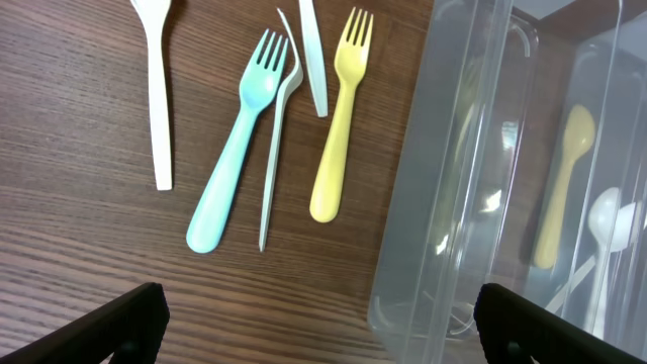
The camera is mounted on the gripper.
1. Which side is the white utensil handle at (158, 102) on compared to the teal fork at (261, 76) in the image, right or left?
left
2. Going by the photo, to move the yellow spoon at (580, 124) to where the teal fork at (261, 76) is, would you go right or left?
left
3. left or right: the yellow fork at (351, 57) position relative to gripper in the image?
right
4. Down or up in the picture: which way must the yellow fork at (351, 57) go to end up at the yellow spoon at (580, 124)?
down
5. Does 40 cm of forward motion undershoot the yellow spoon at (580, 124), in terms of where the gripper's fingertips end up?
nope
